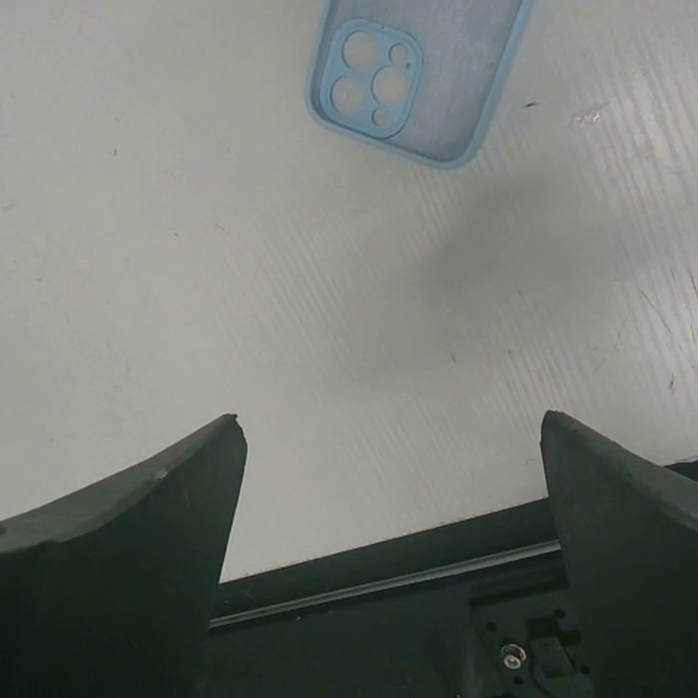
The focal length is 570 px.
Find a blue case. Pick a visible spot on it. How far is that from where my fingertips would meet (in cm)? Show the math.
Where the fingertips would meet: at (391, 423), depth ≈ 14.9 cm
Blue case: at (406, 76), depth ≈ 24.9 cm
Forward = object depth - fingertip depth = 24.9 - 14.9 = 10.0 cm
Right of the fingertips ≈ 0.5 cm
Down from the fingertips ≈ -14.1 cm
Distance = √(forward² + right² + down²) = √(10.0² + 0.5² + (-14.1)²) = 17.3 cm
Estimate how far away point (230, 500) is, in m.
0.135
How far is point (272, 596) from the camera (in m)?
0.375
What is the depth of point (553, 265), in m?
0.261
